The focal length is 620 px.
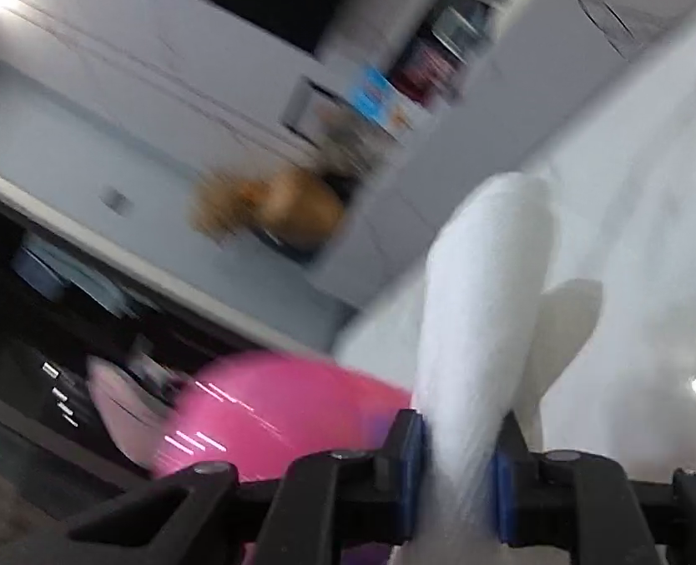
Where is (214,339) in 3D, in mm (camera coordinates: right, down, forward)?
(-643, 270, 2959)

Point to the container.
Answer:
[277,415]

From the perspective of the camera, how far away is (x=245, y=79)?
7.236ft

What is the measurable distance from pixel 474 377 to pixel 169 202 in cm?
283.9

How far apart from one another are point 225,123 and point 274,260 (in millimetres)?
699

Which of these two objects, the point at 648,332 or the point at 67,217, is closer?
the point at 648,332

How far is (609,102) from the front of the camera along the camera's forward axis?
14.72 inches

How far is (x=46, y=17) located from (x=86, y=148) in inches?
26.45

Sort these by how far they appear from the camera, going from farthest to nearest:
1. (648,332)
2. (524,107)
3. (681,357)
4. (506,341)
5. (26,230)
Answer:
(26,230), (524,107), (648,332), (681,357), (506,341)

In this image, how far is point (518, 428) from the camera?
11.3 cm

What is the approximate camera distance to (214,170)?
107.44 inches

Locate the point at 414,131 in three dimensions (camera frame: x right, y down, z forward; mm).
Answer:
(194, -460, 1861)

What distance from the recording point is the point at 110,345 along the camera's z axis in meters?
3.111

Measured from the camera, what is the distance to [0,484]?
258.6 centimetres

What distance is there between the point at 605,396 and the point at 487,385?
145mm

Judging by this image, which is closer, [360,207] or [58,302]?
[360,207]

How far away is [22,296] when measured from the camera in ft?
9.944

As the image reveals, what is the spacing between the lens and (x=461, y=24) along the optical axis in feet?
5.489

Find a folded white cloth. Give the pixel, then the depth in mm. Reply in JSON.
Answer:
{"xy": [486, 298], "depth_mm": 133}
